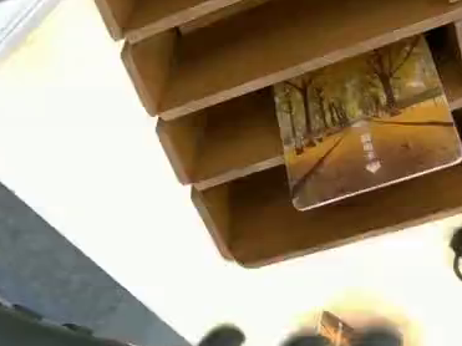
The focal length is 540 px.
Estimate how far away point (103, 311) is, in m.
1.740
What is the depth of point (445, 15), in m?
0.158
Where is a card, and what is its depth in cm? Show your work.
Pixel: (369, 133)
Edge pixels: (285, 148), (445, 97)
Size in pixels = sqrt((445 - 285)^2 + (148 - 97)^2) = 168 px
Real size: about 5.4 cm
Depth = focal length * real size / size in pixels = 540 * 5.4 / 168 = 17.4 cm
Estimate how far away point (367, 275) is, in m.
0.433
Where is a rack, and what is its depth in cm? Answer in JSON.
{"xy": [237, 23], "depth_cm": 19.8}
